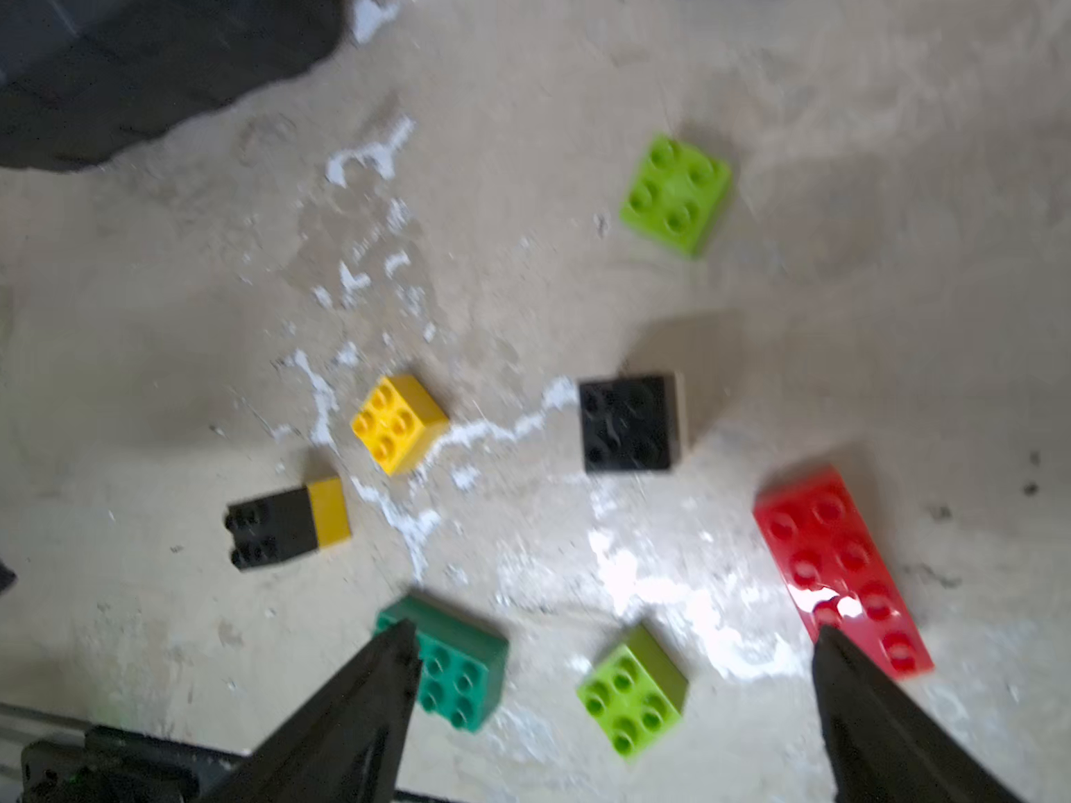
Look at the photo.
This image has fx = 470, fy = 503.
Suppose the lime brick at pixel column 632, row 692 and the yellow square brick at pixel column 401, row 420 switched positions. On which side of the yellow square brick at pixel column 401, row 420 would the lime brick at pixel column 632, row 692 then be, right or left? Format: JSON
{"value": "left"}
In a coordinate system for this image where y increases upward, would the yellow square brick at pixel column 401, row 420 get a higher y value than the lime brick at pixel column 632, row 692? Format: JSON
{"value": "yes"}
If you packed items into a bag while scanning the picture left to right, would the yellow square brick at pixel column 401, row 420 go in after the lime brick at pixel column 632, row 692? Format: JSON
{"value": "no"}
